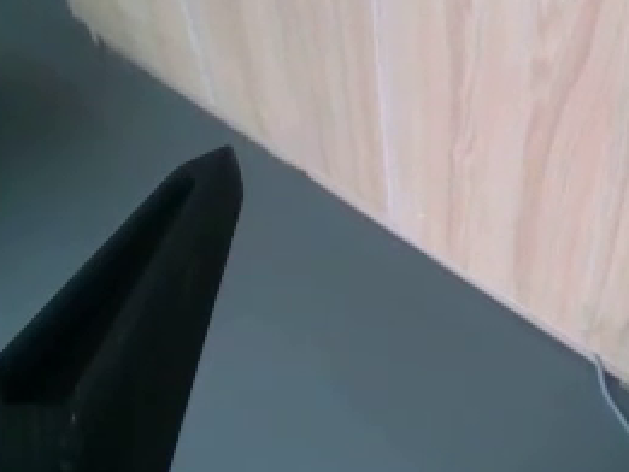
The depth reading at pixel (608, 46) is 0.657 m.
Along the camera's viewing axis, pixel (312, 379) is 1.082 m out.
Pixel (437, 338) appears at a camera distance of 1.089 m.
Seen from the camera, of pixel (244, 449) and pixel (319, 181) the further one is pixel (319, 181).
